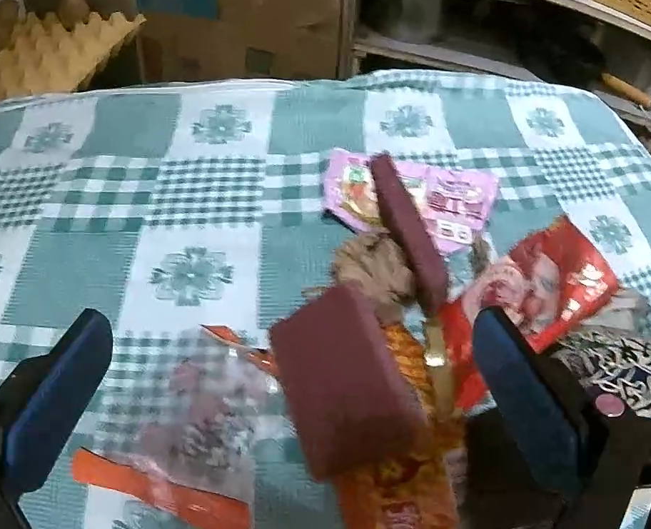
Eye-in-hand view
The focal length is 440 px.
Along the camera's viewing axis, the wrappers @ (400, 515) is 17.0 cm out.
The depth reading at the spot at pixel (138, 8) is 60.2 cm.
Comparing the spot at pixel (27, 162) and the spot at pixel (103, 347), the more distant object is the spot at pixel (27, 162).
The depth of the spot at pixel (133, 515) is 16.7 cm.
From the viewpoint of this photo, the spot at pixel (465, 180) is 30.1 cm away.
